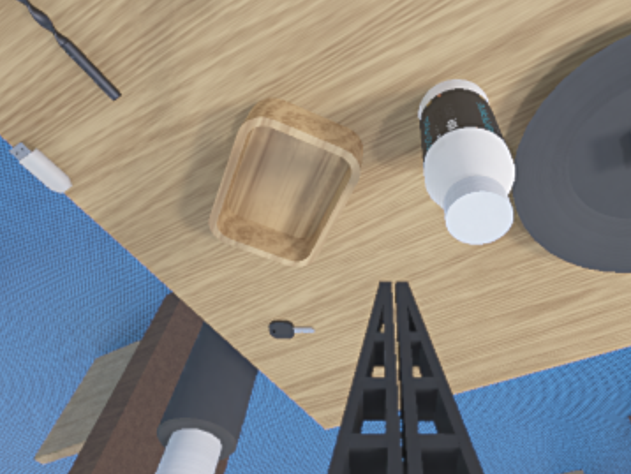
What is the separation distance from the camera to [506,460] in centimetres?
229.0

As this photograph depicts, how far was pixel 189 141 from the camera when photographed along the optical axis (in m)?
0.334

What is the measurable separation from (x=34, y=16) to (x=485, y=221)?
285 mm

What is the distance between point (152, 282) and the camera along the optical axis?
5.883ft

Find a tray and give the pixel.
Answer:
(286, 182)

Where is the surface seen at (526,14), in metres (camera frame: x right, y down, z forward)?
(0.121, -0.128, 0.244)

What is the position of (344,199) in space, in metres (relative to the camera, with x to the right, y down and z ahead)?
(0.020, -0.026, 0.311)

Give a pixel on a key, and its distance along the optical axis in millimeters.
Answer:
(286, 328), 446 millimeters

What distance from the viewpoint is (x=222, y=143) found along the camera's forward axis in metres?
0.331

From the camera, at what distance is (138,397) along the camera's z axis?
57.61 inches

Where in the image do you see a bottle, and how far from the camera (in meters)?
(466, 161), 0.211 meters

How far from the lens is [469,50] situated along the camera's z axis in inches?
10.32

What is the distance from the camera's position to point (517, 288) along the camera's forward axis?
1.246ft

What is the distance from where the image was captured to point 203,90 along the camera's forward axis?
30.7 cm

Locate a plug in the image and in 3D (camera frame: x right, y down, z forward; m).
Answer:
[41,168], at (-0.194, -0.052, 0.355)
